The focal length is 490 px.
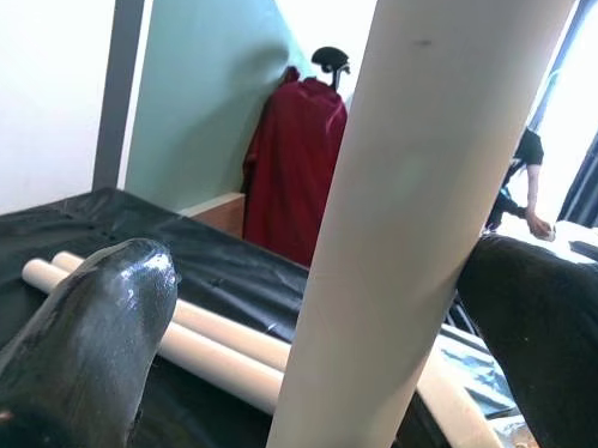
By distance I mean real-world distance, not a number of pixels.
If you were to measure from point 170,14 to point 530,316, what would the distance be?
100.6 cm

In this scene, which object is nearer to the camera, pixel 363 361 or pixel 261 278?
pixel 363 361

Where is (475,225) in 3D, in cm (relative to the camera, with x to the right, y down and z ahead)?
(3.2, 0.0, 8.8)

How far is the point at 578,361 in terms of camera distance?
0.067 meters

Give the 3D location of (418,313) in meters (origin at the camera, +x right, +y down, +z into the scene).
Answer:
(0.023, 0.017, 0.092)

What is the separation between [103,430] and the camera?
64 mm

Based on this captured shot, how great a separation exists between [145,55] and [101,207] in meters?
0.316

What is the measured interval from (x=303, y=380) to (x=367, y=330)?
20 mm

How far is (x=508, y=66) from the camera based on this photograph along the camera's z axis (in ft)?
0.247

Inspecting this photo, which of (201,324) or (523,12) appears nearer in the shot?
(523,12)

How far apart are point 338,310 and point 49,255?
61.3cm

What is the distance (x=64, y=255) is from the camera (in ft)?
1.903

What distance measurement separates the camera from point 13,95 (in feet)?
2.139

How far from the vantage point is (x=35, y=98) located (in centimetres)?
69.3

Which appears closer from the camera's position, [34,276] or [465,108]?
[465,108]

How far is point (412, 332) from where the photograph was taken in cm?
9.3

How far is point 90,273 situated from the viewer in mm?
73

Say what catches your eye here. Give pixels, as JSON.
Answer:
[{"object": "red garment", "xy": [296, 163]}, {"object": "person", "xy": [518, 181]}]
